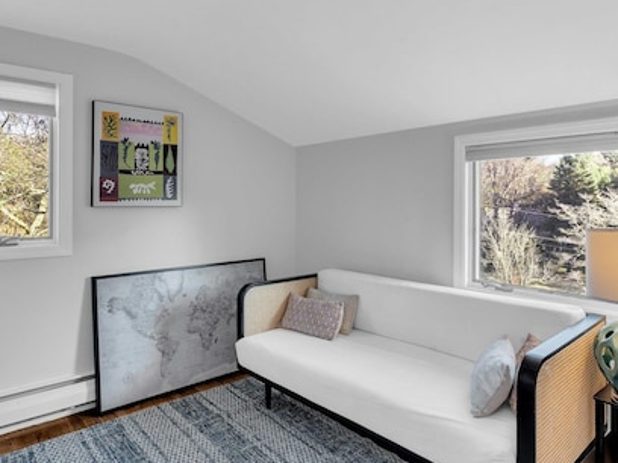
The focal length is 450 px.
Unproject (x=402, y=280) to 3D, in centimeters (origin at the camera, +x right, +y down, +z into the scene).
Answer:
(66, 34, 312)

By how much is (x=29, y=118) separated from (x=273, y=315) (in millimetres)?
1991

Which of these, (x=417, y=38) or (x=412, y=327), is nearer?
(x=417, y=38)

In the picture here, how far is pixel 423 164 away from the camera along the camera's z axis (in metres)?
3.01

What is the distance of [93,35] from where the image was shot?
9.19ft

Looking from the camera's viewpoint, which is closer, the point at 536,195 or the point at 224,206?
the point at 536,195

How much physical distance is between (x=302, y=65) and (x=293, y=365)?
176 centimetres

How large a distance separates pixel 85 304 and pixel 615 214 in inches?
126

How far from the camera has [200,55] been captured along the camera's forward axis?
288 cm

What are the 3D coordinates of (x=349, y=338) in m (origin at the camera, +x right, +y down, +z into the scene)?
(0.27, 0.69, 2.95)

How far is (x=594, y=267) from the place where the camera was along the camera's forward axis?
175cm

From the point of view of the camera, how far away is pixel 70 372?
3.04 meters

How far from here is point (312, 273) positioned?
3.95 meters

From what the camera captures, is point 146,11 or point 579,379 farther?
point 146,11

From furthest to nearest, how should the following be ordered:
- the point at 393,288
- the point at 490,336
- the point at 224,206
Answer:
the point at 224,206, the point at 393,288, the point at 490,336

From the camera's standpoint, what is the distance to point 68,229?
9.67 feet

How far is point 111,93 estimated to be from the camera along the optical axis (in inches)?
120

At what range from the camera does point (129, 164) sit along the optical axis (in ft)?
10.3

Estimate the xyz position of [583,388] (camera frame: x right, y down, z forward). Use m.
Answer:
(1.18, 0.67, 1.87)

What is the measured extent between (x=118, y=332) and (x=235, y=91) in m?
1.86

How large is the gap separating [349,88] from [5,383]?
271 cm

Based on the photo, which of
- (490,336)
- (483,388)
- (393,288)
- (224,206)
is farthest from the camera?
(224,206)

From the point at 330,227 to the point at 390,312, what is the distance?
1.05m
